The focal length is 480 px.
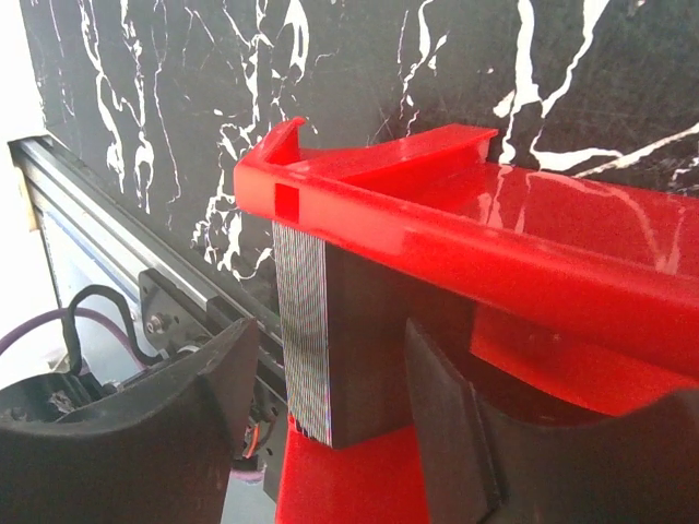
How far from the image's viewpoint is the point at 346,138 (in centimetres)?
17.7

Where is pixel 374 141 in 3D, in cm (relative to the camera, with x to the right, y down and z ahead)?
(0.9, -4.3, 16.9)

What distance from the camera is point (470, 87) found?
0.141m

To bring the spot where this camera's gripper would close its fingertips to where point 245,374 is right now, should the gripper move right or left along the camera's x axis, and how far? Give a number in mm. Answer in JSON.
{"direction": "left", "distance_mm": 20}

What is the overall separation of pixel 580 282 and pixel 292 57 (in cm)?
14.9

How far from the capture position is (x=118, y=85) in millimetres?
276

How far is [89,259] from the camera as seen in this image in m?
0.413

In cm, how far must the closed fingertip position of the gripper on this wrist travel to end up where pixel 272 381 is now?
13.7

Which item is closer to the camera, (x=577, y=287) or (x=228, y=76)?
(x=577, y=287)

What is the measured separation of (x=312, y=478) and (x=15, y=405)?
154mm

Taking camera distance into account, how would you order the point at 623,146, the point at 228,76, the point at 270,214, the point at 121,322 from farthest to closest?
1. the point at 121,322
2. the point at 228,76
3. the point at 623,146
4. the point at 270,214

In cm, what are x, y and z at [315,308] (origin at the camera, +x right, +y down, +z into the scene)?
(-1.0, 1.3, 13.5)

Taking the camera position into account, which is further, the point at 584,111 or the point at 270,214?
the point at 584,111

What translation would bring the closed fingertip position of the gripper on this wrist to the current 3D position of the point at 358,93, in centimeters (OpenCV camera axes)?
(0.9, -8.0, 1.8)

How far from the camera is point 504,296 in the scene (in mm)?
77

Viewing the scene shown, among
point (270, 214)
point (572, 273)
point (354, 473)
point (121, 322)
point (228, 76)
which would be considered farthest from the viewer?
point (121, 322)

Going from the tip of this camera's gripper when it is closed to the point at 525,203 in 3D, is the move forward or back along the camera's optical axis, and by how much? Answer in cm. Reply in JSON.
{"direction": "back", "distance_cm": 4.1}

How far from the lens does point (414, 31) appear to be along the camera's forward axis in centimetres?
14.6

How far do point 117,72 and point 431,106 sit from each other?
211mm

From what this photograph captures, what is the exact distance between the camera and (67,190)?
0.398 metres

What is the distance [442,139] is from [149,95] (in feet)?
0.644

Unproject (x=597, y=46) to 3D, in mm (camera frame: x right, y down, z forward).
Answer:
(60, -52, 116)

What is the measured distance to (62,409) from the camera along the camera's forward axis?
8.56 inches

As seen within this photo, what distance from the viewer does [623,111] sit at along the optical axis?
118mm

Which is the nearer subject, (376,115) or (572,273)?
(572,273)

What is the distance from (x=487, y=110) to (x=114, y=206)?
0.964 feet

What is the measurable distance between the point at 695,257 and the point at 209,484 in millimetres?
95
